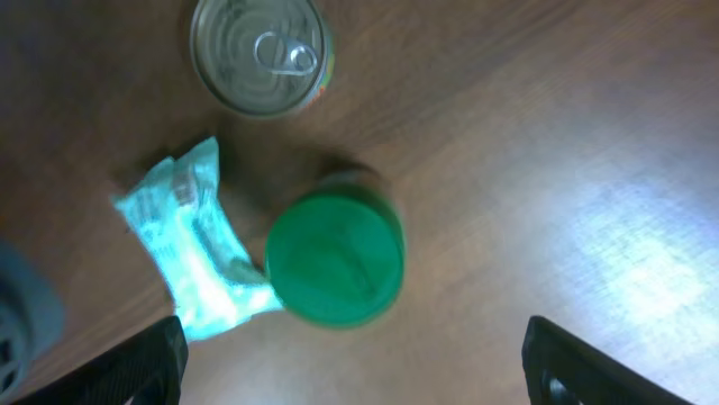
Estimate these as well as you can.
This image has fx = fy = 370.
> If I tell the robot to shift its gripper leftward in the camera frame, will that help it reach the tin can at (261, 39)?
yes
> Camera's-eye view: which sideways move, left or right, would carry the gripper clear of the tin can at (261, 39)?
right
